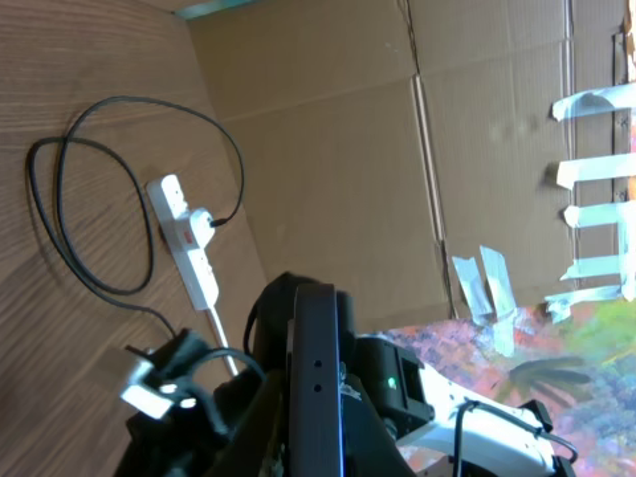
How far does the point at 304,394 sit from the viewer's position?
0.078 metres

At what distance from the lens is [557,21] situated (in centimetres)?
84.3

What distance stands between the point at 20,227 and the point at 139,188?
0.214 meters

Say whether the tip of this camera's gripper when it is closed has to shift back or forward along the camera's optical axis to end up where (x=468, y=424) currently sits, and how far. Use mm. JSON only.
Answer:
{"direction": "forward", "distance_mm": 281}

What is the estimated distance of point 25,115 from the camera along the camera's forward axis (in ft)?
1.312

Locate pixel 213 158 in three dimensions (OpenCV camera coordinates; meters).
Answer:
(-0.211, -0.163, 0.878)

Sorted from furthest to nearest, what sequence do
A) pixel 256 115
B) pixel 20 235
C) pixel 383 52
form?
pixel 256 115
pixel 383 52
pixel 20 235

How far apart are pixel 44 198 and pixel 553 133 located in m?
0.941

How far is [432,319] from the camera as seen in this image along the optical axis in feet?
3.634

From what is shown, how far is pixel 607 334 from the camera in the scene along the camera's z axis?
1101 millimetres

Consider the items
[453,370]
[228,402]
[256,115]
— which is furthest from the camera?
[453,370]

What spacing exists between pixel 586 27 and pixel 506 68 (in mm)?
164

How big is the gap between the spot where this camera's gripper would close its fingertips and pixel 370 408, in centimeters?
2.4

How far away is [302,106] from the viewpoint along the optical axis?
3.044 ft

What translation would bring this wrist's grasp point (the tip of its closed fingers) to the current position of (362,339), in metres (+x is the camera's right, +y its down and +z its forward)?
(0.039, 0.054, 0.276)

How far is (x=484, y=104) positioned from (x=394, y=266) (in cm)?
41.9

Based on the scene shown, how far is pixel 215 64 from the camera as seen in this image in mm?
909

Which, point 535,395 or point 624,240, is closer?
point 624,240

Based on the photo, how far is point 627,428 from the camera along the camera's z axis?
1209 mm

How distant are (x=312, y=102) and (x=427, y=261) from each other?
0.462m

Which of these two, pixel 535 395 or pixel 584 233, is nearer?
pixel 584 233

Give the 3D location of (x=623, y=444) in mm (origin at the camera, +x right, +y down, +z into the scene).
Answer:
(888, 599, 1232)

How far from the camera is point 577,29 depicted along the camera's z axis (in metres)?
0.846

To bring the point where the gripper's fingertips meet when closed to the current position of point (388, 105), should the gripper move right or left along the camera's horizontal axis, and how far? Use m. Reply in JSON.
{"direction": "right", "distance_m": 0.151}

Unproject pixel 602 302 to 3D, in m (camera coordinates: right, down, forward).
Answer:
(0.713, 0.161, 1.067)

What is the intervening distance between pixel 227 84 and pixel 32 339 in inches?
27.68

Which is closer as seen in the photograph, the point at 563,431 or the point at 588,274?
the point at 588,274
